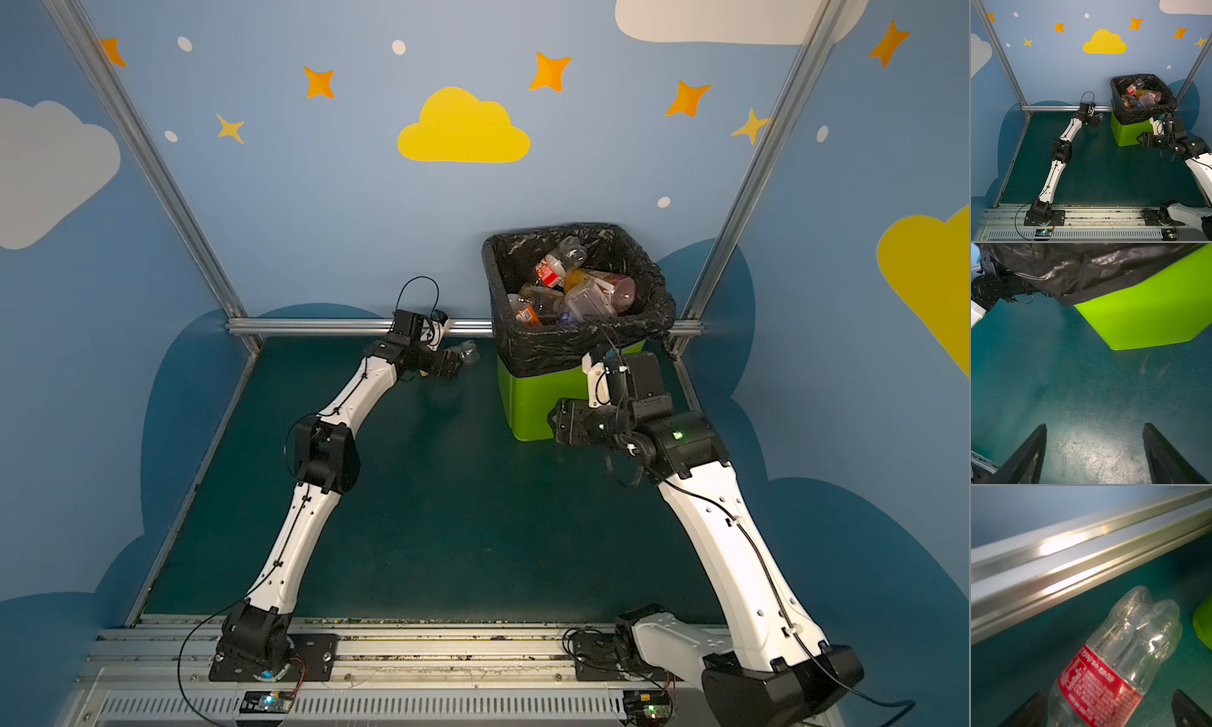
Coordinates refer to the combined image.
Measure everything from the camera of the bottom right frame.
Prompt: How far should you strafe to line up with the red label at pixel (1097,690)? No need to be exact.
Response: Left 6 mm

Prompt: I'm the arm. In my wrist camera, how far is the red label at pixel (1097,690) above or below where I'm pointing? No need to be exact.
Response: Up 11 mm

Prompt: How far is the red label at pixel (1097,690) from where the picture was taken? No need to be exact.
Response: About 83 mm

